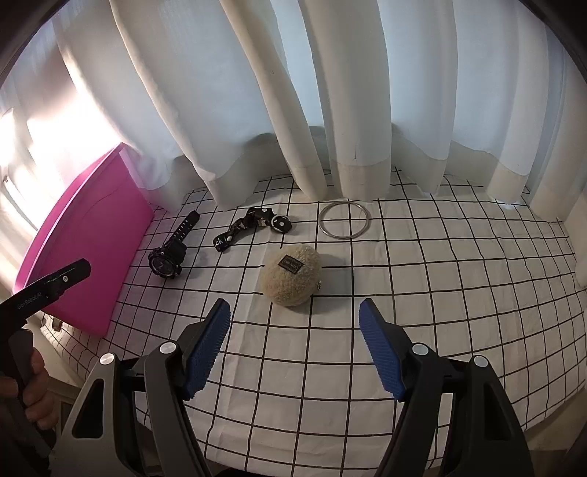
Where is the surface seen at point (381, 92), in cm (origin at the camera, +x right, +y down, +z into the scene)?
(10.0, -18.2, 20.0)

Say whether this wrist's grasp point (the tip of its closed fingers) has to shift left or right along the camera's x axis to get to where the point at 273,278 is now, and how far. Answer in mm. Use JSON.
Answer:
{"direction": "left", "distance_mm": 23}

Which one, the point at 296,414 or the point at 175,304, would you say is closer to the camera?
the point at 296,414

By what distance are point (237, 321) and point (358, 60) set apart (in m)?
0.33

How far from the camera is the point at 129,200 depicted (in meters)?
0.35

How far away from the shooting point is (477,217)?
267mm

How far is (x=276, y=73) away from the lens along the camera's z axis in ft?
0.63

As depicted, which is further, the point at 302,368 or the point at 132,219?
the point at 132,219

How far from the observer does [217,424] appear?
0.18 m

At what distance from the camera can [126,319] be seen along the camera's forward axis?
0.29m

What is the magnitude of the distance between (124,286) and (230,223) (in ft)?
0.80

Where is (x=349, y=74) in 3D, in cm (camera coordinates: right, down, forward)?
(5.7, -18.4, 17.9)

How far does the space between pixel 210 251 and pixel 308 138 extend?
0.22m

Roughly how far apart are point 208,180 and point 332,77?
24.0 cm

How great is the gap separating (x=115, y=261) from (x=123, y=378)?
14.59 inches

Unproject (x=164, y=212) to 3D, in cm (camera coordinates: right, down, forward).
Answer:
(-28.6, -8.2, 43.6)

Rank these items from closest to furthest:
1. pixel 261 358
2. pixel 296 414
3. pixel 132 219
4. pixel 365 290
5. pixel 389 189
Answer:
pixel 296 414, pixel 261 358, pixel 365 290, pixel 389 189, pixel 132 219

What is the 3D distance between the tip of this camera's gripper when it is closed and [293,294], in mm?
104

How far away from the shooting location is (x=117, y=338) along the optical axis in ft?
0.88

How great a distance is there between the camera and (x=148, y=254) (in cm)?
36.8

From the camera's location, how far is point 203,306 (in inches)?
10.91

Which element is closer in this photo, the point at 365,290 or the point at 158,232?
the point at 365,290

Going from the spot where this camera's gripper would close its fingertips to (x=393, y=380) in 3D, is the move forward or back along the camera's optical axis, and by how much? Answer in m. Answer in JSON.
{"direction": "back", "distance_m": 0.062}

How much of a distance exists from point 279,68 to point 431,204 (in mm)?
286

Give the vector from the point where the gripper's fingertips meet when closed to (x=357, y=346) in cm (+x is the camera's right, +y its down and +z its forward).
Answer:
(6.3, 6.4, 8.4)

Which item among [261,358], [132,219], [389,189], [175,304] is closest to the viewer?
[261,358]

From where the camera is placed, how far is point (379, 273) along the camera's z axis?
25.7 cm
